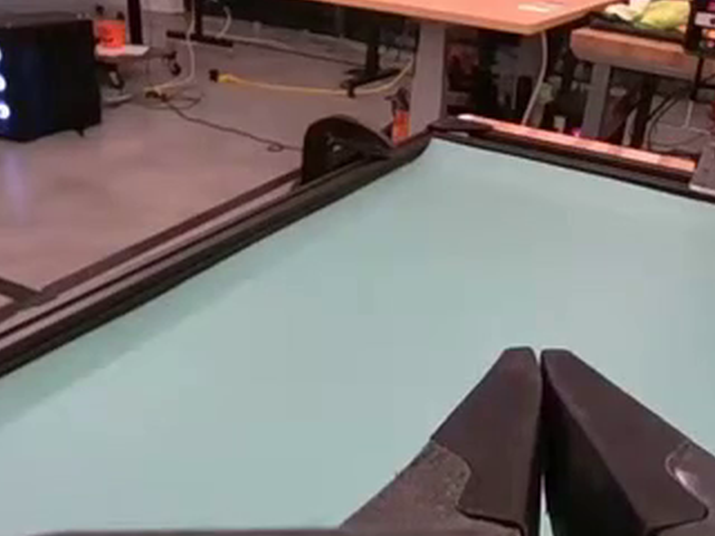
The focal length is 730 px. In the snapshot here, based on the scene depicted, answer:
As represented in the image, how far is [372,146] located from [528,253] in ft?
0.77

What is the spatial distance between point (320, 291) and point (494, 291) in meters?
0.12

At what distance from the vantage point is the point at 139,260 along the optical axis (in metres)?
0.48

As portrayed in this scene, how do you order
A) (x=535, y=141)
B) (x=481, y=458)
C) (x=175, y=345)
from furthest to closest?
(x=535, y=141), (x=175, y=345), (x=481, y=458)

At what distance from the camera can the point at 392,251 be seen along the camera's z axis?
0.55m

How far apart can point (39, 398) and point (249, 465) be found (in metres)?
0.12

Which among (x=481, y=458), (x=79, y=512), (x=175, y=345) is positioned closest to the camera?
(x=481, y=458)

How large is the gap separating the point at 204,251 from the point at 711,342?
34.2 centimetres

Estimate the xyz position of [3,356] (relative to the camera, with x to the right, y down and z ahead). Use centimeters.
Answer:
(-17.4, 4.4, 39.2)

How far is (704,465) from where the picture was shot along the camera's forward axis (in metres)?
0.07

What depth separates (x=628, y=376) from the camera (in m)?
0.40

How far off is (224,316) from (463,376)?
0.15 m

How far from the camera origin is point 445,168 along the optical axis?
2.417 feet

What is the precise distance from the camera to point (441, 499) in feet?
0.21

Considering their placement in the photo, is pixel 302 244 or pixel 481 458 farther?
pixel 302 244

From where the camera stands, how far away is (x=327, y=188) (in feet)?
2.08

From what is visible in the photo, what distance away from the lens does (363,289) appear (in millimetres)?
492

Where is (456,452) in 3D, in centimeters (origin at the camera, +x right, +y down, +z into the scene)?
(1.0, 1.8, 7.2)

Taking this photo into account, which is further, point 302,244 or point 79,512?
point 302,244

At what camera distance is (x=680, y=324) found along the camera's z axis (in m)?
0.46

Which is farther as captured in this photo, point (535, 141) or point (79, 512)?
point (535, 141)

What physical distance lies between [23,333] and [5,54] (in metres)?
3.41

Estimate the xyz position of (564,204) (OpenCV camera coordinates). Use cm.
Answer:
(19.5, -6.0, 66.3)
